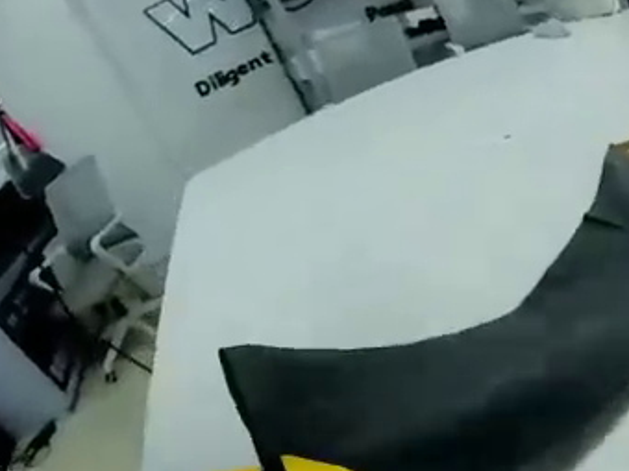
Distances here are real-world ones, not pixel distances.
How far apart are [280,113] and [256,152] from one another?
5.922ft

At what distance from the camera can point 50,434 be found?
1510 mm

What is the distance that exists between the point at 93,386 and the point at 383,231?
2001 mm

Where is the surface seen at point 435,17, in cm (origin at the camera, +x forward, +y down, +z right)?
(213.2, -138.7, 79.9)

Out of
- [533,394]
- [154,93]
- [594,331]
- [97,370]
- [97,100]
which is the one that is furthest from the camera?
[154,93]

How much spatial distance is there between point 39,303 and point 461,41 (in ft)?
8.844

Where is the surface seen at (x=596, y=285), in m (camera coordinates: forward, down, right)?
(0.211, 0.025, 0.189)

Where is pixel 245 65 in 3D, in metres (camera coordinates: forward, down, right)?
(2.430, -1.148, -0.425)

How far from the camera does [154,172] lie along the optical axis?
2374 millimetres

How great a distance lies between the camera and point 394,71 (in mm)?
1864

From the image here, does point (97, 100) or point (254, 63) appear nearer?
point (97, 100)

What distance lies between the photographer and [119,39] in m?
2.115

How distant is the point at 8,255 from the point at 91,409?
1124 mm

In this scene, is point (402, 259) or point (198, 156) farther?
point (198, 156)

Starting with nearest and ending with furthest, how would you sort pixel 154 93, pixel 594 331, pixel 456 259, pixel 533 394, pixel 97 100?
1. pixel 533 394
2. pixel 594 331
3. pixel 456 259
4. pixel 97 100
5. pixel 154 93

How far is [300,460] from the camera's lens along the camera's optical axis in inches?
3.82

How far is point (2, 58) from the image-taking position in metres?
1.722

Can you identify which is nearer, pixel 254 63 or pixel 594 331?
pixel 594 331

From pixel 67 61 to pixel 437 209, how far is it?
245.1cm

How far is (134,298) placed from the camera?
2.088 meters

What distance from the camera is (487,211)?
0.355 metres

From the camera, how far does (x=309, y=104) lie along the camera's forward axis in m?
2.460

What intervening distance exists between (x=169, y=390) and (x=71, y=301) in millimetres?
1668
